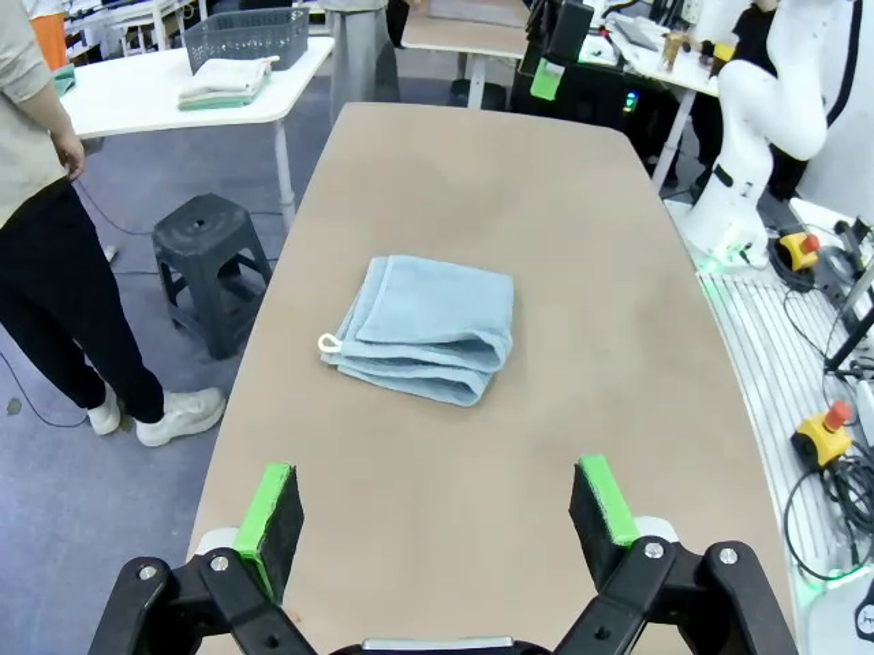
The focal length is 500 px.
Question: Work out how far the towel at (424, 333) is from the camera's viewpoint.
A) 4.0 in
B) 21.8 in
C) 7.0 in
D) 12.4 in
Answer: B) 21.8 in

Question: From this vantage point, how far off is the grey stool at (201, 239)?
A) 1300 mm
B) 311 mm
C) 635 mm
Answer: A) 1300 mm

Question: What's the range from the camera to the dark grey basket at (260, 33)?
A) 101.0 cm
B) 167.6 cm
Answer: A) 101.0 cm

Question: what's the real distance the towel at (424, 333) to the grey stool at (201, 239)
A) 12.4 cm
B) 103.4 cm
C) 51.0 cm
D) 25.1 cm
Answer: B) 103.4 cm

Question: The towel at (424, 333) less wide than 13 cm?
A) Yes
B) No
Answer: B) No

